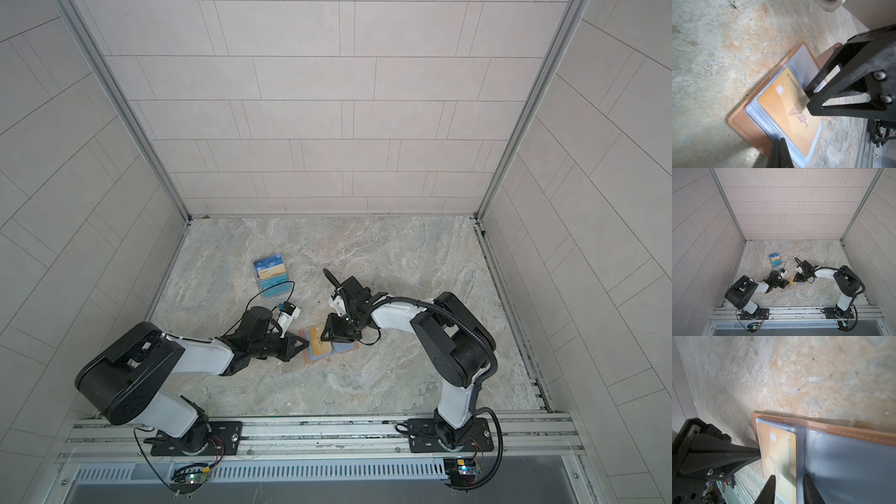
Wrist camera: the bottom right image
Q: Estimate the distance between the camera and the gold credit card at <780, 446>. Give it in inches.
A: roughly 3.7 inches
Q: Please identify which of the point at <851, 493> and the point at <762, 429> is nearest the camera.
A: the point at <851, 493>
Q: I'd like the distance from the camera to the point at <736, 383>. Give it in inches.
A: roughly 5.8 inches
